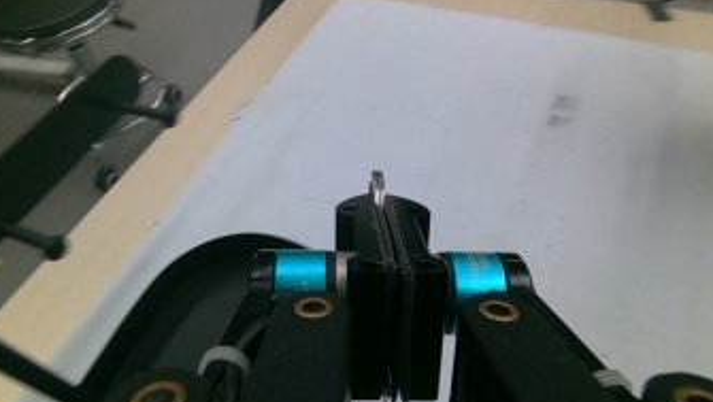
Work out how far the surface at column 422, row 286 is from the camera's viewpoint. In m, please.
=> Maybe 0.083m.
If you measured from the camera, how much farther would the surface at column 645, row 113 be than the surface at column 628, row 215? In m, please.
=> by 0.072m
what depth is the surface at column 239, row 347 at
In m, please.
=> About 0.070m.
distance from camera to the surface at column 567, row 262? In m, please.
=> Looks like 0.352m.
Report the depth value at the surface at column 352, row 160. In m, please.
=> 0.425m, roughly.
Where along the depth axis is the surface at column 279, row 67, counting from the camera? In m, please.
=> 0.544m, roughly.
